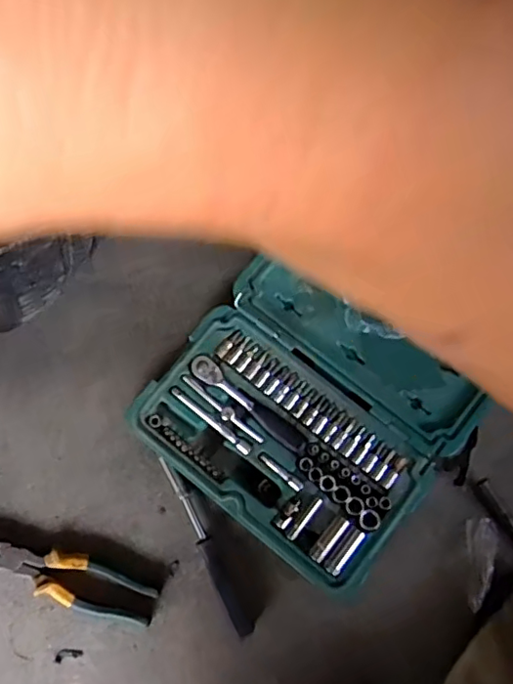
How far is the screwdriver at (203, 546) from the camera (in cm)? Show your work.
Edges: (162, 458), (247, 636)
Physical span across the line of sight ≈ 20.2 cm
Span in pixels = √((247 - 162)² + (636 - 458)²) = 197 px
Focal length ≈ 580 px
Depth = focal length · physical span / span in pixels = 580 · 20.2 / 197 = 59.5 cm
